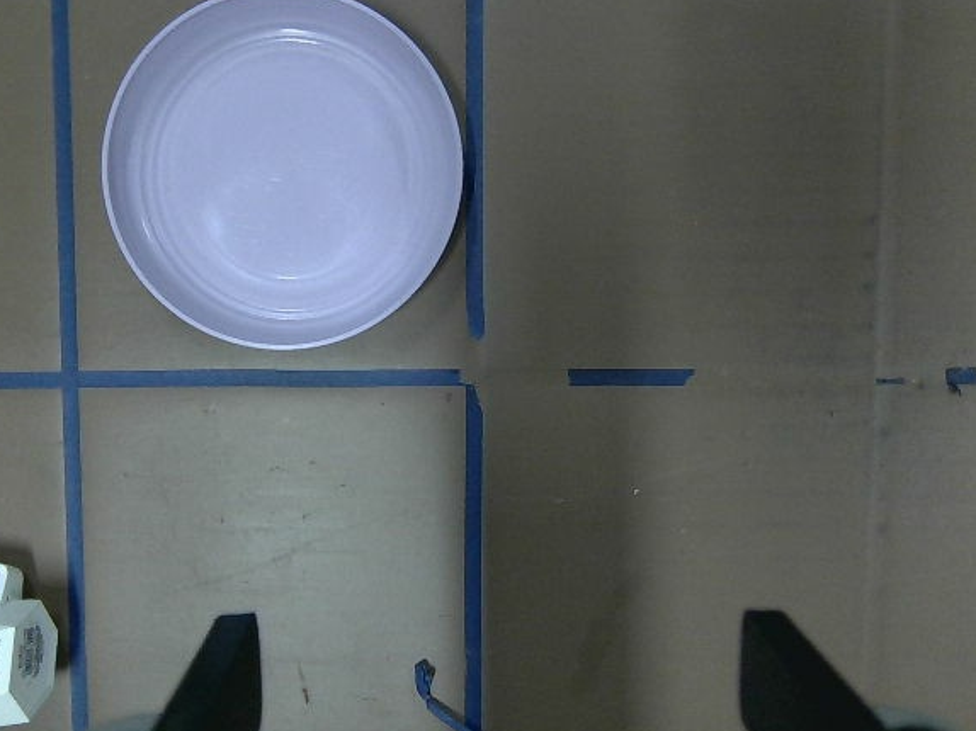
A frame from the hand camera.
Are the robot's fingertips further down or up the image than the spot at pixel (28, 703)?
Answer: Up
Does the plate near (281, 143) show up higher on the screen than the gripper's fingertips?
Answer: Yes
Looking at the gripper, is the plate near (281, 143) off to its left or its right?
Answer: Left
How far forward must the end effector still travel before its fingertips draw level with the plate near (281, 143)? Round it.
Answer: ~31 centimeters
